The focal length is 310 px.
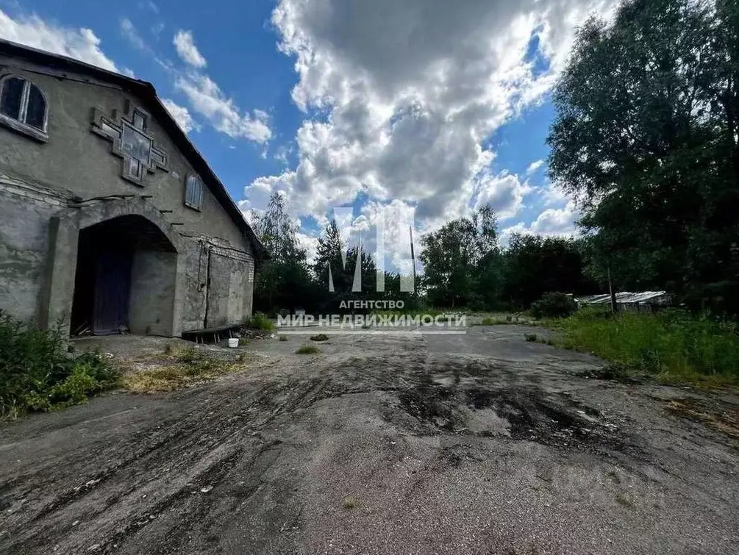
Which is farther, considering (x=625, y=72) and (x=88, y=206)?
(x=625, y=72)

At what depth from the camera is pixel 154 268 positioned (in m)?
8.12

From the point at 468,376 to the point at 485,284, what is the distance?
2862 cm

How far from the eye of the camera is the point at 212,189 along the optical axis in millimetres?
10497

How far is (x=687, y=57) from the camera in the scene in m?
9.24

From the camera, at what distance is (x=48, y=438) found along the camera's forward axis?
3059mm

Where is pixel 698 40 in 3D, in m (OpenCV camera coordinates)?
(9.50, -6.84, 9.02)

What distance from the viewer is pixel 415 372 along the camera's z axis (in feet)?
19.2

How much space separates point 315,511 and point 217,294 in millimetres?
9198

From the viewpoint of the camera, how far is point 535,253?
1210 inches

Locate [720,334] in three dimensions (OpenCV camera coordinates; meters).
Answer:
(7.57, 1.24, 6.68)

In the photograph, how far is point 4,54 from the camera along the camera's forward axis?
5.36 metres

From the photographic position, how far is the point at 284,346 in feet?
30.1

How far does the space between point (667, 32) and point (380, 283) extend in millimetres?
20711

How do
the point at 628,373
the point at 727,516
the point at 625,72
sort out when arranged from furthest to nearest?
the point at 625,72 > the point at 628,373 > the point at 727,516

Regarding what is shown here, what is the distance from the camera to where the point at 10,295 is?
16.5 feet

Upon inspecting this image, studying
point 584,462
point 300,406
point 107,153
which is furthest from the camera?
point 107,153

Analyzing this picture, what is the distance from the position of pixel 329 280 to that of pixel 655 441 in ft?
76.5

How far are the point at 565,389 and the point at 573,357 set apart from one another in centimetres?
351

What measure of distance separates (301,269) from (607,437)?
75.1 ft

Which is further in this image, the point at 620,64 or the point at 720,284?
the point at 620,64

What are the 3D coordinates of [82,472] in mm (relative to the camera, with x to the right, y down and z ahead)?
(-2240, 1524, 2450)

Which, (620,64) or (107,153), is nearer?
(107,153)
